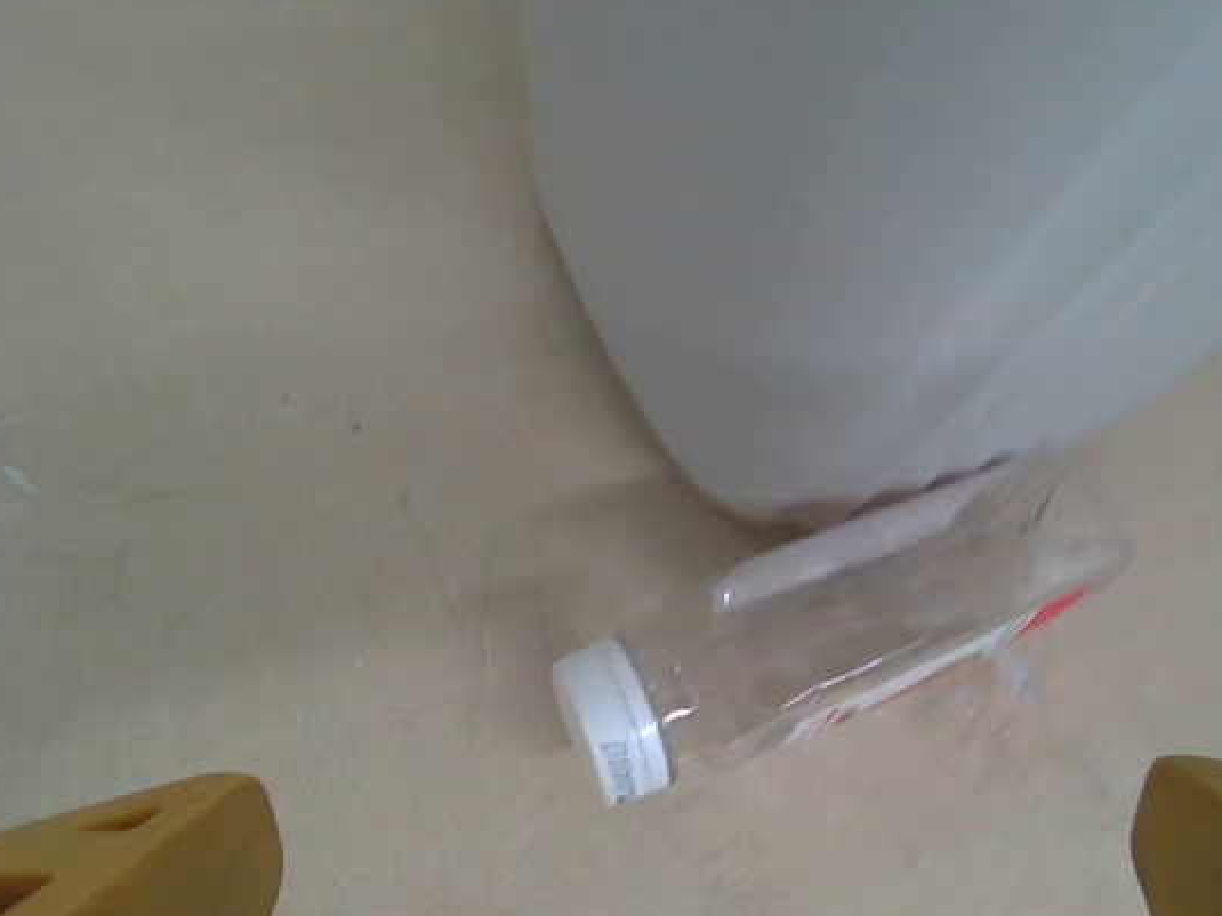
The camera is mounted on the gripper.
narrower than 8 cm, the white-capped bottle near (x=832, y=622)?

Yes.

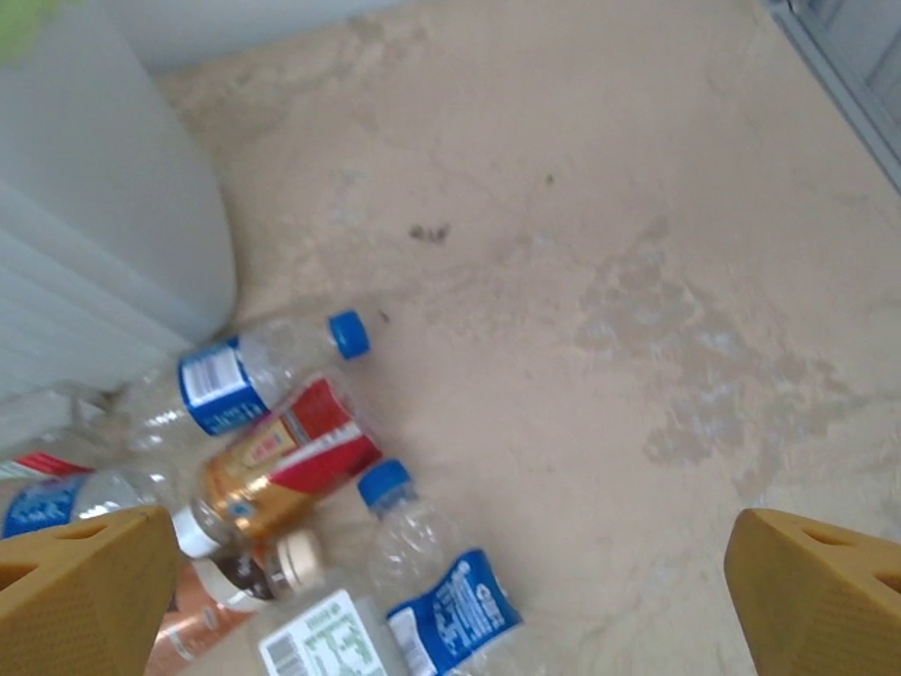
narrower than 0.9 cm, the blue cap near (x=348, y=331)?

No.

